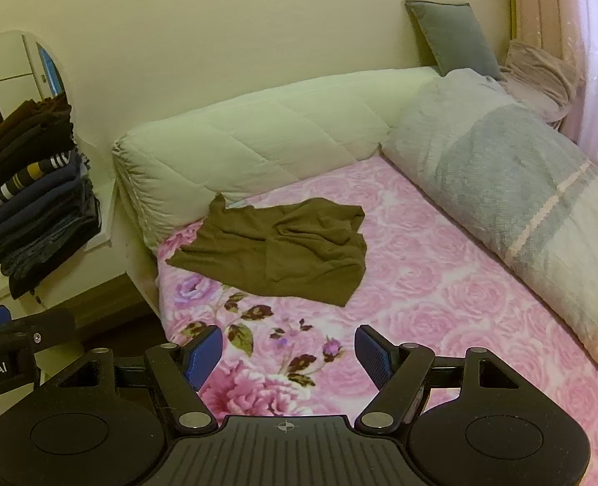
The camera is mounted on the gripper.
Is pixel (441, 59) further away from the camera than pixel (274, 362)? Yes.
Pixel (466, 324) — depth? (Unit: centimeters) About 53.5 centimetres.
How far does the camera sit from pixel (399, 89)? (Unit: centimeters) About 98.8 centimetres.
